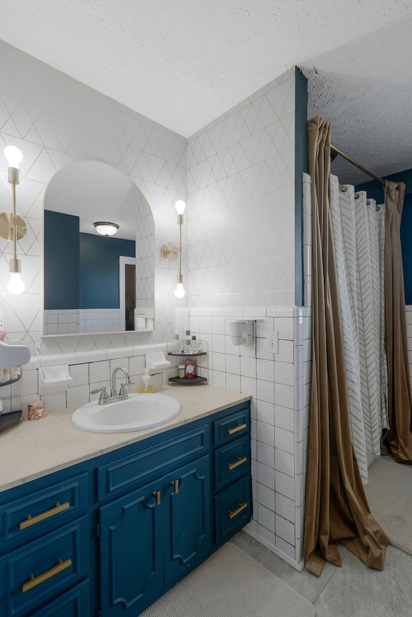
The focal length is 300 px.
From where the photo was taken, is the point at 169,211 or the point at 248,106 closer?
the point at 248,106

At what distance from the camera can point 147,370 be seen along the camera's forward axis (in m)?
1.86

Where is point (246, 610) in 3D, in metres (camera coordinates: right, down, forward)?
(0.17, 1.31, 1.29)

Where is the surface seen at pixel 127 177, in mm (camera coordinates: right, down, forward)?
(-489, -812, 1846)

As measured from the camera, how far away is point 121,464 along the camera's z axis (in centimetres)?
116

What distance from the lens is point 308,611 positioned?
1.28 m

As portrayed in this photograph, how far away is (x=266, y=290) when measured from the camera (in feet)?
5.55

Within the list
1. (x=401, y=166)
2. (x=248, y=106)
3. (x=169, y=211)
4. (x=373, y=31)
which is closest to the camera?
(x=373, y=31)

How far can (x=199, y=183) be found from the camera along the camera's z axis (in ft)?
6.99

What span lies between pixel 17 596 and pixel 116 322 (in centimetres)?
119

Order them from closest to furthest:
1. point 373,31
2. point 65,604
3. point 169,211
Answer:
point 65,604 < point 373,31 < point 169,211

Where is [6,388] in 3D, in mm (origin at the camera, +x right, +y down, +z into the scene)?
(-932, 374, 1389)

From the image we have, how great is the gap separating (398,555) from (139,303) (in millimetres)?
1996

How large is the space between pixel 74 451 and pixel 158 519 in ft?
1.65

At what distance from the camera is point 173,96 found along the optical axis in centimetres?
179

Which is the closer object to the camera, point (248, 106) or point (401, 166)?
point (248, 106)

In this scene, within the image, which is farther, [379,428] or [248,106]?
[379,428]

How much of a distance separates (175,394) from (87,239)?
104 cm

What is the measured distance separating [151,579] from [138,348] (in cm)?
111

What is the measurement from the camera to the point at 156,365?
6.14 feet

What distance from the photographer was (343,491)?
1.67 metres

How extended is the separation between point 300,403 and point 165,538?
87 cm

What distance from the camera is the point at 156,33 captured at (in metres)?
1.38
